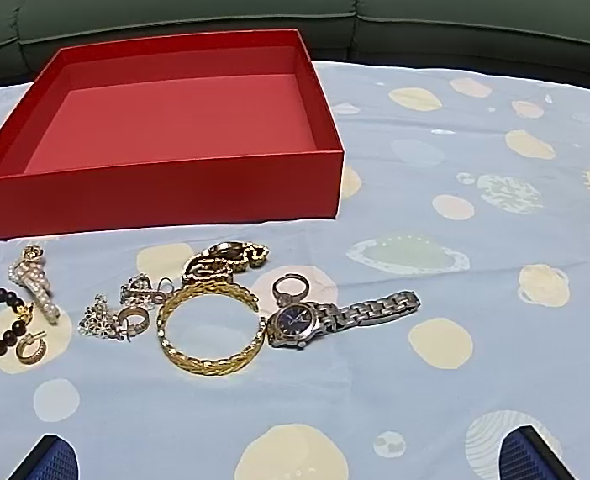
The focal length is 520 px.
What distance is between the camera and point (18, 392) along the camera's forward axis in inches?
8.88

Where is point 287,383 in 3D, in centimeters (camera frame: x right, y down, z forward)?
(-0.3, 6.8, 23.9)

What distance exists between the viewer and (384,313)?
0.886ft

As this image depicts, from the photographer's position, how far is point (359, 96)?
18.62 inches

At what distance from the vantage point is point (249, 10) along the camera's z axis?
943 millimetres

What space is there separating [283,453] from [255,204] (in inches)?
6.22

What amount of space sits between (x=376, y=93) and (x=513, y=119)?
136 mm

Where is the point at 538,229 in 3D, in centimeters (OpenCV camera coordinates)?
(17.0, -0.9, 33.5)

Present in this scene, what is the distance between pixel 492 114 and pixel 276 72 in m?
0.22

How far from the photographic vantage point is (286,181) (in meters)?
0.31

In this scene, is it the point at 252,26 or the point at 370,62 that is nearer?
the point at 252,26

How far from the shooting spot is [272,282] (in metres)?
0.29

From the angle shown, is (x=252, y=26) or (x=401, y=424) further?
(x=252, y=26)

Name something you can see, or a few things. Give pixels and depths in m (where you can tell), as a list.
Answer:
- gold chain bangle (213, 336)
- empty red box (158, 200): 0.307 m
- silver watch (334, 318): 0.263 m
- ring (290, 288)

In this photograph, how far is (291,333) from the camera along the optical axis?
10.05 inches

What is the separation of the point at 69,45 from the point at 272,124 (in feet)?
2.41

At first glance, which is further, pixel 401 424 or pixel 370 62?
pixel 370 62

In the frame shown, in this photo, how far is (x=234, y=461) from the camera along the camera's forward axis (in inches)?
8.14
